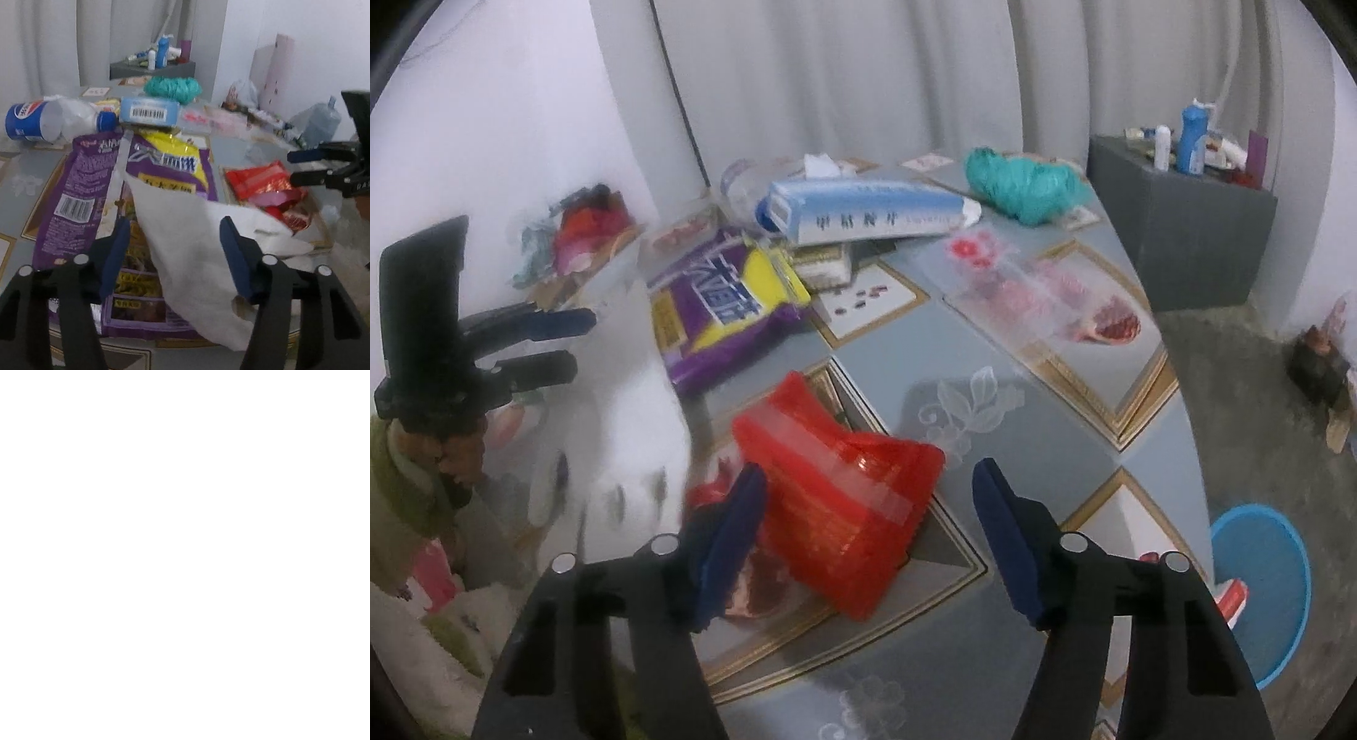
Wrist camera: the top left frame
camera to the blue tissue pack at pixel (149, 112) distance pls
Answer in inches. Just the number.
9.8

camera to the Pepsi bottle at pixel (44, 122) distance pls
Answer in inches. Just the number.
9.2

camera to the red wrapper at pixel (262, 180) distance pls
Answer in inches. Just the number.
8.6

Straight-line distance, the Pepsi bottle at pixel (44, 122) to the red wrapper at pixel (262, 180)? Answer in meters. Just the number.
0.301

